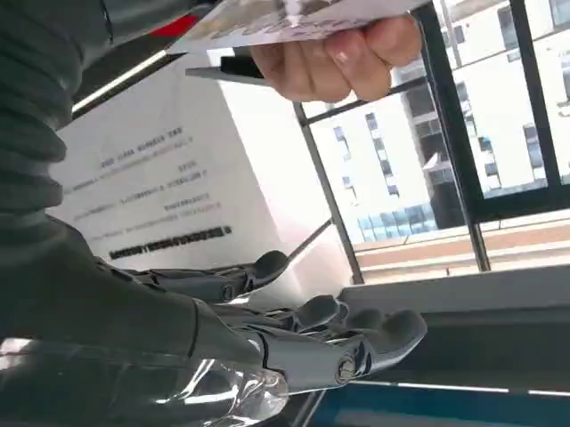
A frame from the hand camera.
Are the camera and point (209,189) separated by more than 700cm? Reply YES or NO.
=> NO.
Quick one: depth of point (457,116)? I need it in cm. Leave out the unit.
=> 277.2
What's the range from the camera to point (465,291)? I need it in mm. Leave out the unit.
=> 2766
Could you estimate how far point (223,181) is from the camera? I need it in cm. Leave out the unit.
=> 302.5
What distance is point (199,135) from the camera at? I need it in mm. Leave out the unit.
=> 3004
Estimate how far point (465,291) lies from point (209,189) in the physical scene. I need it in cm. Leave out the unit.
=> 210.8
